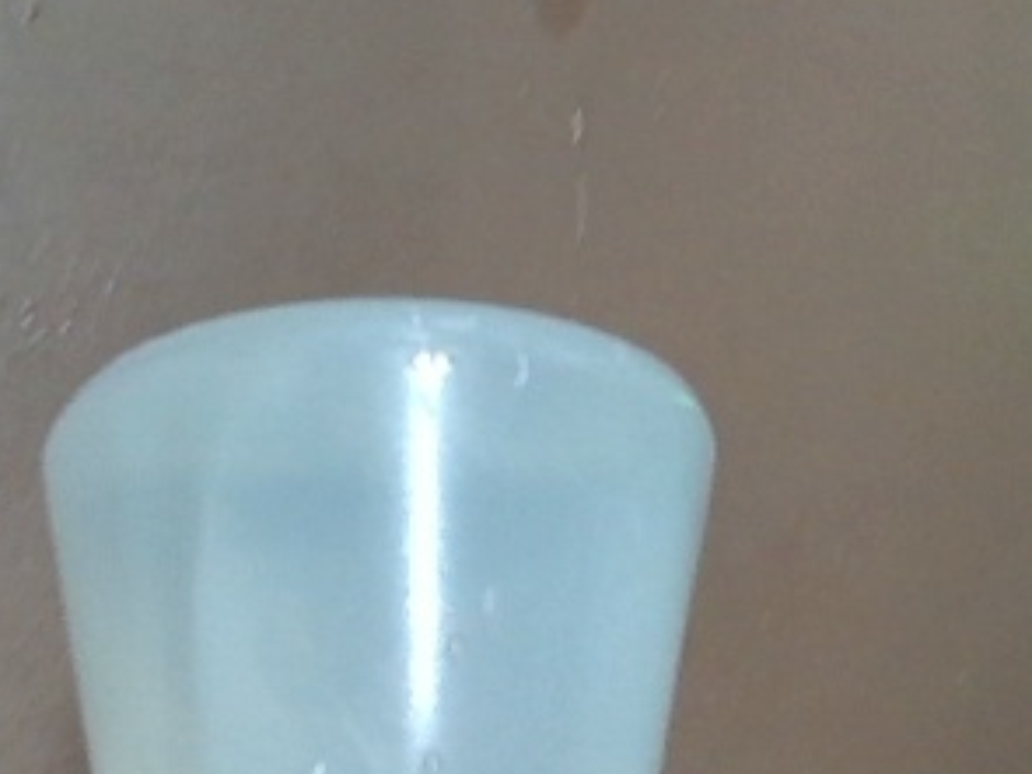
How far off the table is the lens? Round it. It's 33 centimetres up.
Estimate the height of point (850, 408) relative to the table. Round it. It's 0 centimetres up.
